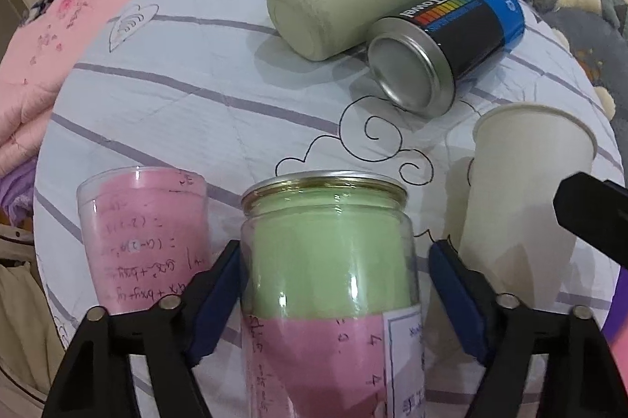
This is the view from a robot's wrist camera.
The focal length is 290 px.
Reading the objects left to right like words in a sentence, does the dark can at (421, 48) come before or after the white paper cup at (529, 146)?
before
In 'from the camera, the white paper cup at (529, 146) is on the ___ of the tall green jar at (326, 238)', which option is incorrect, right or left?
left
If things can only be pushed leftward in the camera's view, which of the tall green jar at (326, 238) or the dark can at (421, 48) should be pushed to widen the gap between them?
the tall green jar
